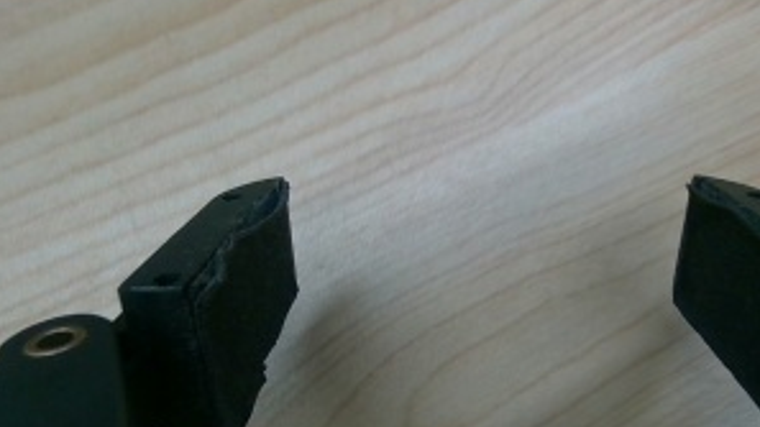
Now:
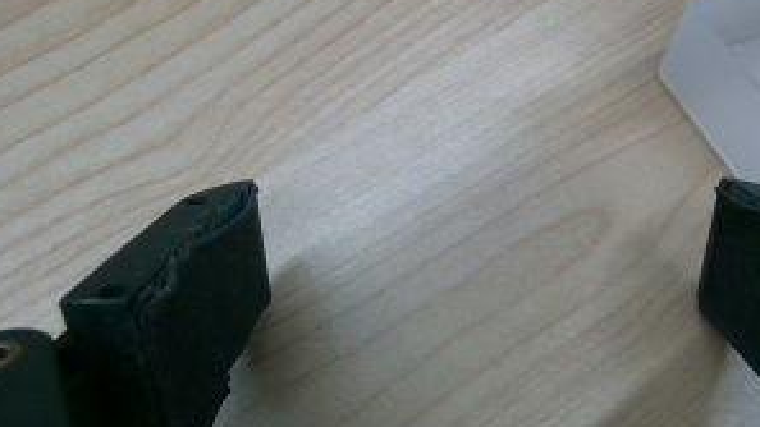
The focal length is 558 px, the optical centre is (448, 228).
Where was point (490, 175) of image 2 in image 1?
[742, 139]
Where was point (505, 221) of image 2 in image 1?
[757, 181]
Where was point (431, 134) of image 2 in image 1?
[687, 97]
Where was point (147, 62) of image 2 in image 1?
[428, 7]
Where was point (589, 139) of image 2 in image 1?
out of view
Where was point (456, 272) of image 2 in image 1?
hidden
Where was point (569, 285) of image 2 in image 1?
out of view
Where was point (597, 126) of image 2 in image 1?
out of view
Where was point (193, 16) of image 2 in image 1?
out of view
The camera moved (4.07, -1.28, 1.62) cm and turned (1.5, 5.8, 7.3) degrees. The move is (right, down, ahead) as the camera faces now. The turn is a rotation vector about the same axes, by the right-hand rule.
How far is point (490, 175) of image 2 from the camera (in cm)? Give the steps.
Match in image 1: (742, 139)
Lens distortion: small
With the camera's turn undone = (742, 139) rotated by (-1.5, -5.8, -7.3) degrees = (660, 126)
Disparity in x = 660 - 490 = 170 px
Pixels from centre = 660 - 448 = 212 px
Depth = (focal length × move right - pixels from centre × move ahead) / disparity = (558 × 4.07 - 212 × 1.62) / 170 = (2271.06 - 343.44) / 170 = 1927.62 / 170 = 11.3 cm
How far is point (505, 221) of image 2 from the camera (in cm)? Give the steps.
Match in image 1: (757, 181)
Lens distortion: small
With the camera's turn undone = (757, 181) rotated by (-1.5, -5.8, -7.3) degrees = (679, 164)
Disparity in x = 679 - 505 = 174 px
Pixels from centre = 679 - 448 = 231 px
Depth = (focal length × move right - pixels from centre × move ahead) / disparity = (558 × 4.07 - 231 × 1.62) / 174 = (2271.06 - 374.22) / 174 = 1896.84 / 174 = 10.9 cm
